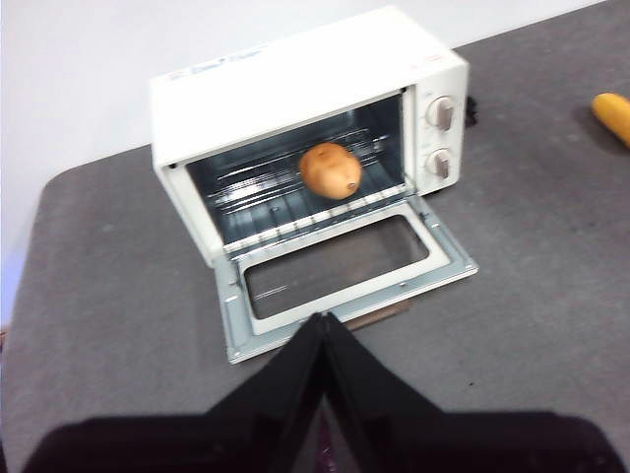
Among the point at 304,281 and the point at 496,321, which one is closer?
the point at 496,321

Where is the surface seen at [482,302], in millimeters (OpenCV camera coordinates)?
(188, 76, 526)

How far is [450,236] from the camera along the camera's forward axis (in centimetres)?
54.1

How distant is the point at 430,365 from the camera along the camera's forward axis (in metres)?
0.485

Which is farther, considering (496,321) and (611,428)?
(496,321)

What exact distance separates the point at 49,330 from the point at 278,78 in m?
0.453

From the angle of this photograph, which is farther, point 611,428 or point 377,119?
point 377,119

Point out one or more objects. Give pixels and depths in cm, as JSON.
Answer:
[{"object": "potato", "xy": [331, 170], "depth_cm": 53.6}, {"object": "open oven", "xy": [294, 79], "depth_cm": 53.8}, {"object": "table", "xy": [108, 296], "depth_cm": 63.3}]

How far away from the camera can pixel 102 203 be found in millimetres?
783

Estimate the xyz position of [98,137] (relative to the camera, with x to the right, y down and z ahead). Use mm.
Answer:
(-426, -190, 857)

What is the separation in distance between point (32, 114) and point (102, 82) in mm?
136

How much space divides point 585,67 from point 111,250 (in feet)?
2.862

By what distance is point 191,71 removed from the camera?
60.2cm

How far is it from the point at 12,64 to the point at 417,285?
73.6 centimetres

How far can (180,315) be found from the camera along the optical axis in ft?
1.933

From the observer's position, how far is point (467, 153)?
708 mm

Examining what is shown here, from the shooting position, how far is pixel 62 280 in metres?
0.671

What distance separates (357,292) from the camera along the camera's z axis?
514 millimetres
